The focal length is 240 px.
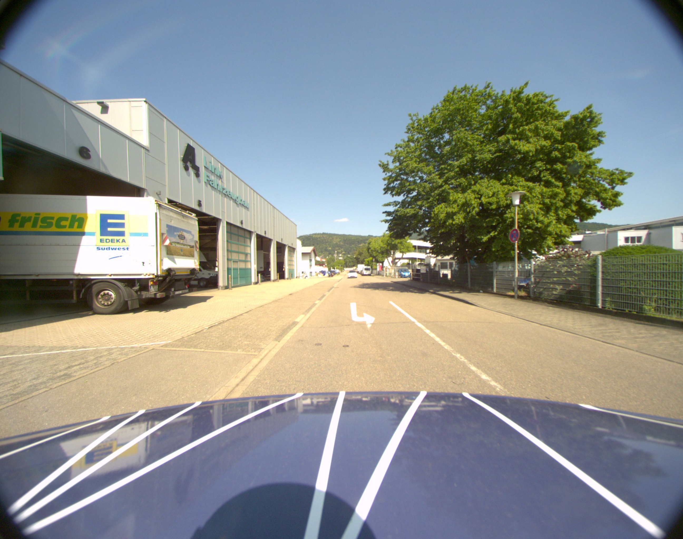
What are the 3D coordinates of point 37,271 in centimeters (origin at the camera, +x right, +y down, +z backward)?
(-894, -3, -701)

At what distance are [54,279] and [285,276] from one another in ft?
106

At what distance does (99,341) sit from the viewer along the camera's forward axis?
540cm

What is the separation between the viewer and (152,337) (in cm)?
559

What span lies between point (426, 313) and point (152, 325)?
8.65m

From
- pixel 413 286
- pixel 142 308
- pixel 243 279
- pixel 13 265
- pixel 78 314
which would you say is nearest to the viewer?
pixel 13 265

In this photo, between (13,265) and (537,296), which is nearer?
(13,265)

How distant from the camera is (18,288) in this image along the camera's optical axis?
7.46m

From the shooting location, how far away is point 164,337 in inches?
224

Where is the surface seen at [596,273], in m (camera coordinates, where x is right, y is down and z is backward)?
(7.60, 0.05, -7.20)

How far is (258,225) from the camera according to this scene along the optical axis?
22471mm

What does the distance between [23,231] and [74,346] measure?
4874 mm

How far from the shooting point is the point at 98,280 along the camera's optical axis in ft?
23.6

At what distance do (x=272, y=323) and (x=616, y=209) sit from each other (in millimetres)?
16587

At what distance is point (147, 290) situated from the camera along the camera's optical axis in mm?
7994

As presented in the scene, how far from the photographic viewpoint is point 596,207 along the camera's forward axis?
13.7 meters

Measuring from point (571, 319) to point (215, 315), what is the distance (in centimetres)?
1119

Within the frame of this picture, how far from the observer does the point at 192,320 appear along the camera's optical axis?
739cm

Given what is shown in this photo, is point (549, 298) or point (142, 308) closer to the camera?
point (549, 298)

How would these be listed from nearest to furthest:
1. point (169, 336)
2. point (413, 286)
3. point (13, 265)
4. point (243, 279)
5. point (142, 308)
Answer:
1. point (169, 336)
2. point (13, 265)
3. point (142, 308)
4. point (243, 279)
5. point (413, 286)

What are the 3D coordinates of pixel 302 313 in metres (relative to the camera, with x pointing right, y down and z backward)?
(-1.53, 1.58, -9.19)

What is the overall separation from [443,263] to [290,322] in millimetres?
32530

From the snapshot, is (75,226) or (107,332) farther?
(75,226)
